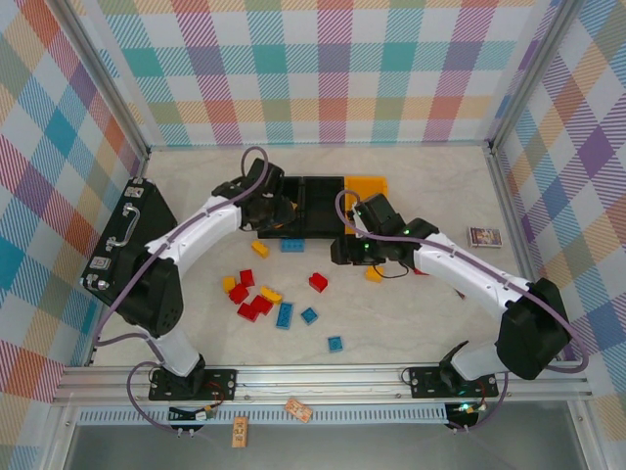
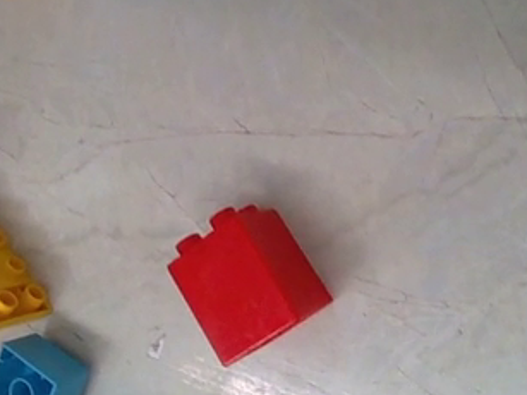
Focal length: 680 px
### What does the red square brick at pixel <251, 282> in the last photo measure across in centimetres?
4.2 cm.

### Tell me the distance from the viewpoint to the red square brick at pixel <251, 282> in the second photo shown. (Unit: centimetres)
20.9 cm.

